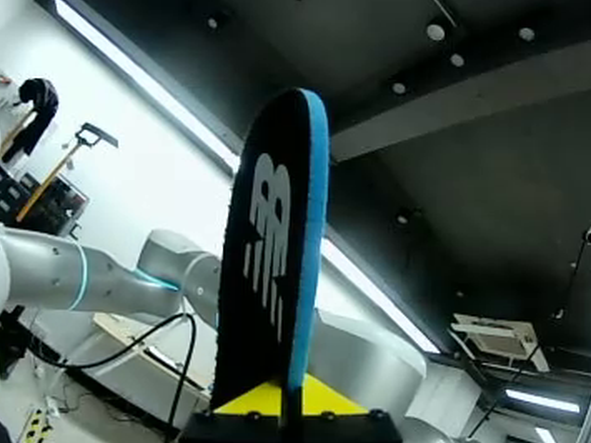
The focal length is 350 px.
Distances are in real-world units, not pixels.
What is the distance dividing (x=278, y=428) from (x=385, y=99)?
255.7 centimetres

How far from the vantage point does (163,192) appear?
119.31 inches

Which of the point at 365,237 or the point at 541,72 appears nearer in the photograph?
the point at 541,72

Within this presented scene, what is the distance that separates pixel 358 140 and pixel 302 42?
95.2 centimetres

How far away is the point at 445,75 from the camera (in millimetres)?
1877

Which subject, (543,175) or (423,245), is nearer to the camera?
(543,175)

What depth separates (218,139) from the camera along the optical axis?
291.2 centimetres

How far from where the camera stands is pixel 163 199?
3.02m

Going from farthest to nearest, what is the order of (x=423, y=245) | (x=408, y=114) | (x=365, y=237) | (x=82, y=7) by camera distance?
(x=423, y=245), (x=365, y=237), (x=82, y=7), (x=408, y=114)

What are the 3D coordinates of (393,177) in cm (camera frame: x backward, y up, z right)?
(-339.6, 45.0, 97.8)

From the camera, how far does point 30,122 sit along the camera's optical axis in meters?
1.99

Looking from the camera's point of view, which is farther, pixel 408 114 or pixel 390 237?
pixel 390 237

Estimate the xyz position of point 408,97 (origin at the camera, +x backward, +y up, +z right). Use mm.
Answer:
(-2125, 825, 739)

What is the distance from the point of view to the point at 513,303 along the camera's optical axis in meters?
3.54

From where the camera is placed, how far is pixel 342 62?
8.504ft

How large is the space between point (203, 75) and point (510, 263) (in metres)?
3.58

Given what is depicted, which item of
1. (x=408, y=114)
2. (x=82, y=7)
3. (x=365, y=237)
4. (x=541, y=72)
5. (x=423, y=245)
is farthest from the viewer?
(x=423, y=245)

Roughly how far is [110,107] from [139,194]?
2.986 feet

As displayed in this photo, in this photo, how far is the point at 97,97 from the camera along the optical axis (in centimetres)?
280.3

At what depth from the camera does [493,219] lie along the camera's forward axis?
9.540 feet

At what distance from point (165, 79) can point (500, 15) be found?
2588 mm

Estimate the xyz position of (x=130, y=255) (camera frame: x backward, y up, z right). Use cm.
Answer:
(-282.3, -28.0, -144.2)

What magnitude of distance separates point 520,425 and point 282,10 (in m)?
6.83
